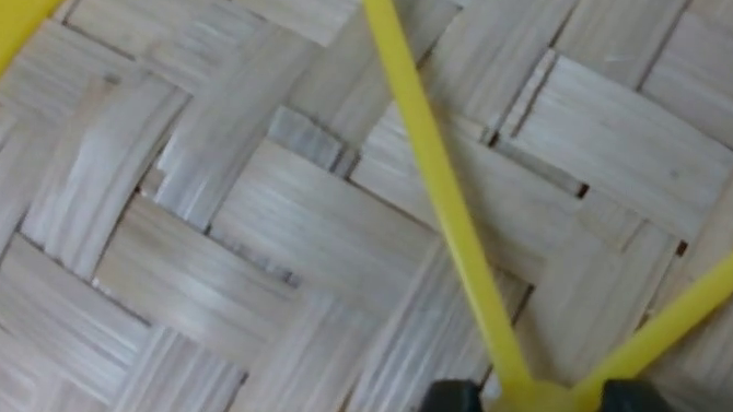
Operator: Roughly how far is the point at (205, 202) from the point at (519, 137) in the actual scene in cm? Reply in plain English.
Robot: My estimate is 4.5 cm.
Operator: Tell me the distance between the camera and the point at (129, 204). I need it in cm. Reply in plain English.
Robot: Looks like 14.5 cm.
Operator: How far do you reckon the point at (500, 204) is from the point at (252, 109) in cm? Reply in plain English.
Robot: They're about 3.8 cm apart.
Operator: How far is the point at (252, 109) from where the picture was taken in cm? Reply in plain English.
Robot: It's 14.5 cm away.
